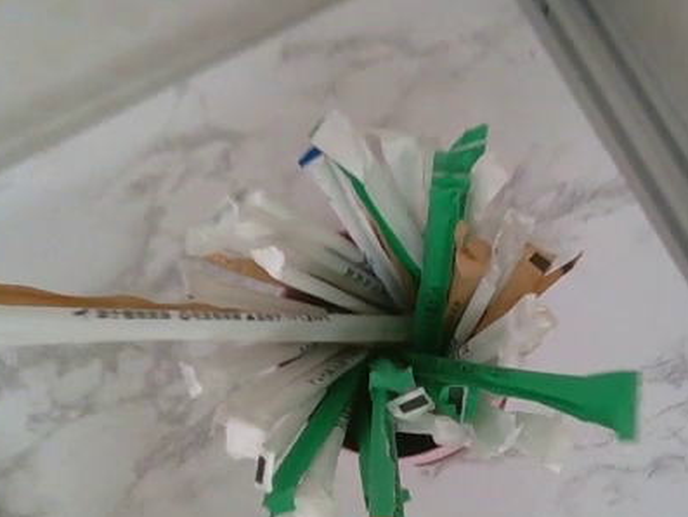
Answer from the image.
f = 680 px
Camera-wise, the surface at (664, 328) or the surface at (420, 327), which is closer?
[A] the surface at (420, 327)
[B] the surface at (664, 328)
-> A
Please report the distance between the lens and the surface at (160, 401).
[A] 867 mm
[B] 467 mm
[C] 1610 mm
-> B
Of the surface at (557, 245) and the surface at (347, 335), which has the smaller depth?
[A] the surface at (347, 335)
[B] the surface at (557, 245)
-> A
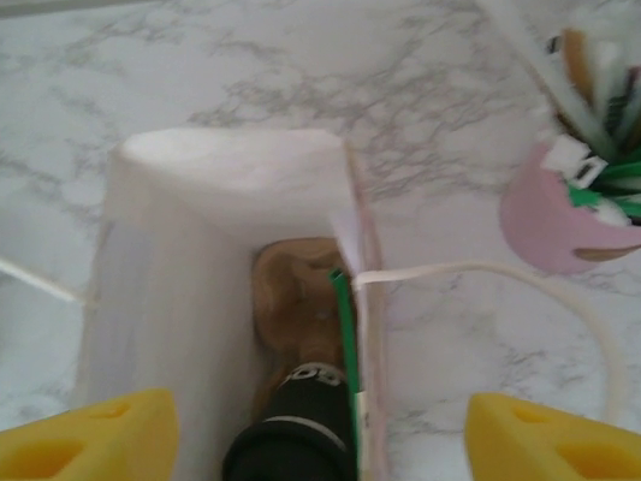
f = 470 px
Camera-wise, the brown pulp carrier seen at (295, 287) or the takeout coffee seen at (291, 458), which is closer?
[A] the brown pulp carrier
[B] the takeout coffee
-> B
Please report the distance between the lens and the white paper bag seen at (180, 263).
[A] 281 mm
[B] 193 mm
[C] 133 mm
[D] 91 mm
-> A
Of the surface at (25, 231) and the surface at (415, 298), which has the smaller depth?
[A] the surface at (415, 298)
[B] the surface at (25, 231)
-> A
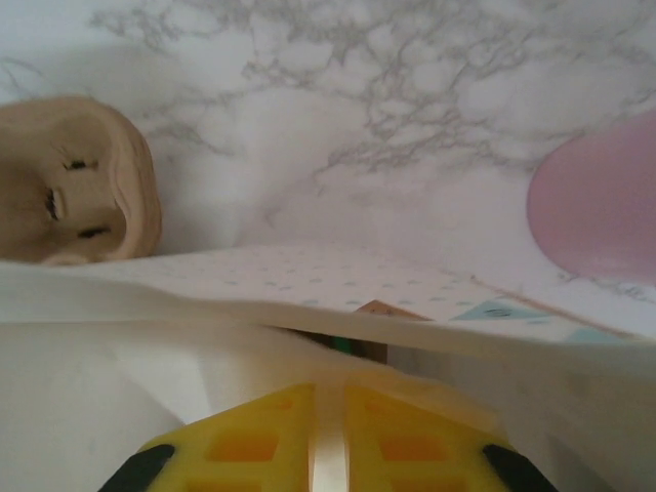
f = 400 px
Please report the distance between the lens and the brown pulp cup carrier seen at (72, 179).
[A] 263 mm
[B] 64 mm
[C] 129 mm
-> A
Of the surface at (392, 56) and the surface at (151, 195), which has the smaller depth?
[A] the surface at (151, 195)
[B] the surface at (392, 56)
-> A
